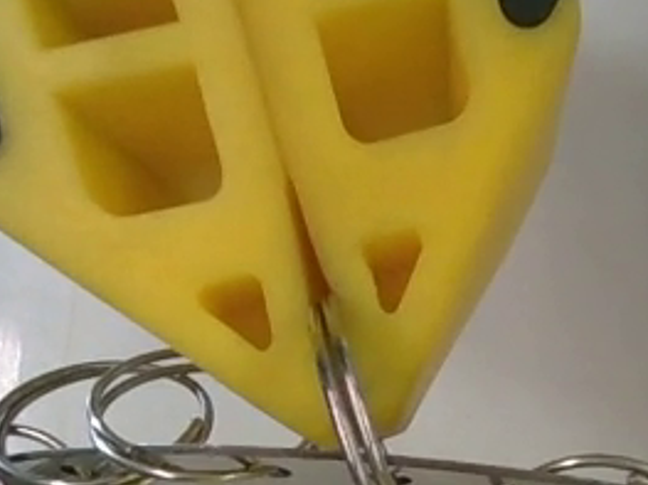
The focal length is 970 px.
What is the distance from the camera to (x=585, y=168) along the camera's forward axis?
32.8 centimetres

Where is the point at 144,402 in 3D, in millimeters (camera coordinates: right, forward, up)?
(-52, 294, -47)

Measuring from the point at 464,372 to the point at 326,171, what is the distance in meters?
0.226

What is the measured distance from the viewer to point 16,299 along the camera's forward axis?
0.311m

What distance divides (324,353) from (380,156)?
0.64 inches

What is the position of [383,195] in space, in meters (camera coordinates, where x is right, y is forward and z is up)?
(0.005, 0.077, 0.004)

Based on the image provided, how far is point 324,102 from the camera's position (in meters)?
0.076

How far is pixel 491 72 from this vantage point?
0.247 feet

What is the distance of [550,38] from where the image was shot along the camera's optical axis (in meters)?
0.075

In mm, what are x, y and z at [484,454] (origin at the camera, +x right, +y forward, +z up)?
(47, 282, -63)

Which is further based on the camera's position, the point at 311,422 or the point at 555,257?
the point at 555,257

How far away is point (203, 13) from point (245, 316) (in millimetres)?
24

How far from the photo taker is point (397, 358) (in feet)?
0.260

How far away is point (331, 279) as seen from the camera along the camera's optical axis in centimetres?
7.8

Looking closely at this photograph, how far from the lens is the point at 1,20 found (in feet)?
0.253

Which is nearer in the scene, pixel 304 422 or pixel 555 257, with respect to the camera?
pixel 304 422

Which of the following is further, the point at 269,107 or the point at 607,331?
the point at 607,331

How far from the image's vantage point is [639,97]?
1.122 feet

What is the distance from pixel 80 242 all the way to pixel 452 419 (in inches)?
8.79

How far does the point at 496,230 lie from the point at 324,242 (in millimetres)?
15

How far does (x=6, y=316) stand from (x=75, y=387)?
0.104 ft
